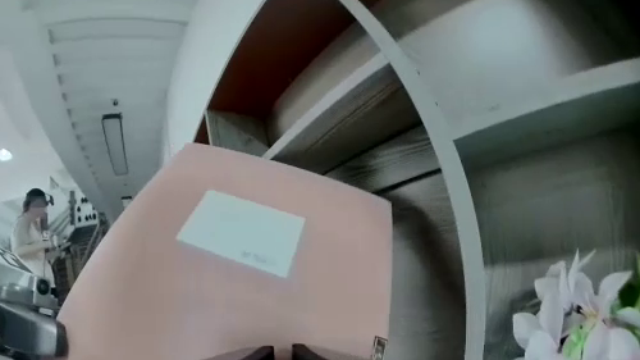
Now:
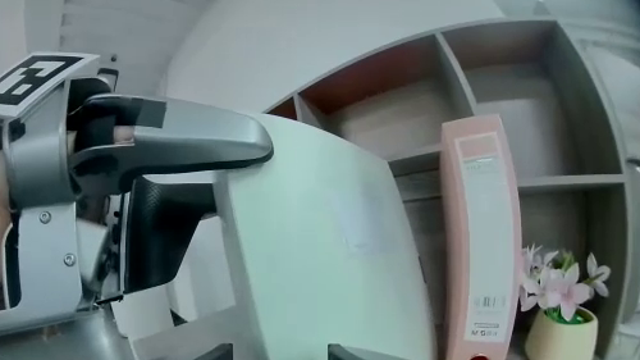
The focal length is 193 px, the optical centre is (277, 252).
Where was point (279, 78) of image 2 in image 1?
hidden
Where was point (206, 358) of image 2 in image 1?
on the gripper
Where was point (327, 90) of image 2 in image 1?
[240, 91]
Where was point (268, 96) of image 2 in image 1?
hidden
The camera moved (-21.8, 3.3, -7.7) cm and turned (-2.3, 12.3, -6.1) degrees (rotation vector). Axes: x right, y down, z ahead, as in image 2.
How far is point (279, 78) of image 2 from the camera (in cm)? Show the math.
In image 1: hidden, so can't triangulate
Depth ≈ 53.8 cm
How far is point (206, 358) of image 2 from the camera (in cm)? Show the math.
In image 1: it moves with the camera, so can't triangulate
Depth ≈ 7.5 cm
